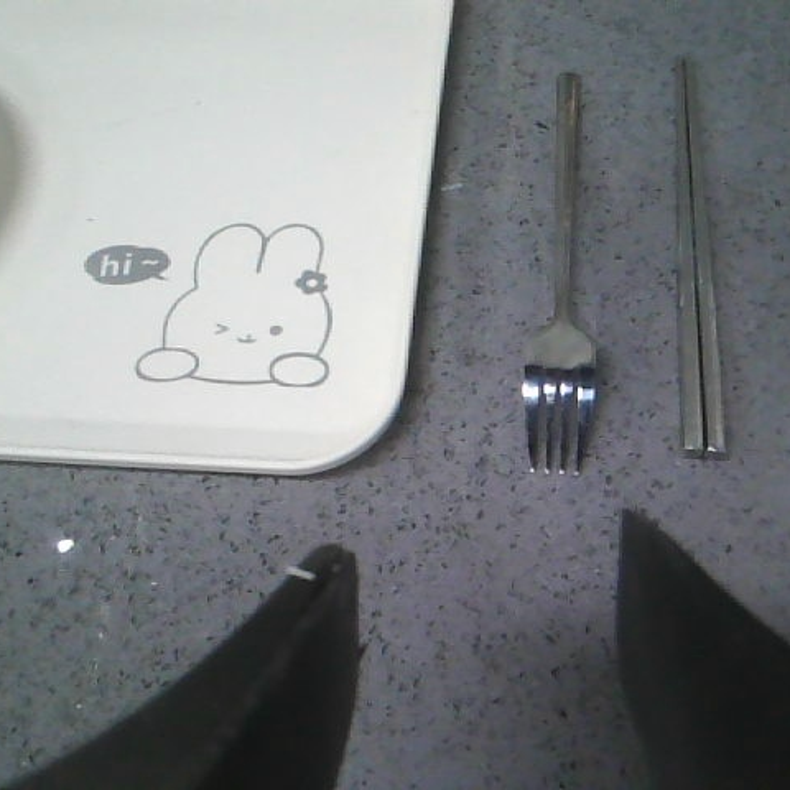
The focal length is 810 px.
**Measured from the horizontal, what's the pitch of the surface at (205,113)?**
0 degrees.

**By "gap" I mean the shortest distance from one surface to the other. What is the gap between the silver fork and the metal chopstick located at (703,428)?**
0.029 m.

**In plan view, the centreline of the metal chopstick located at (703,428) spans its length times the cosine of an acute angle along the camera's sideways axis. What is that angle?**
81 degrees.

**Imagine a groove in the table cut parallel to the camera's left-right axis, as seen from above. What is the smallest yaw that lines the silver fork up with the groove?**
83 degrees.

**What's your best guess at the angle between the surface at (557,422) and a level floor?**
11 degrees.

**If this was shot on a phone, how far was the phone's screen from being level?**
29 degrees.

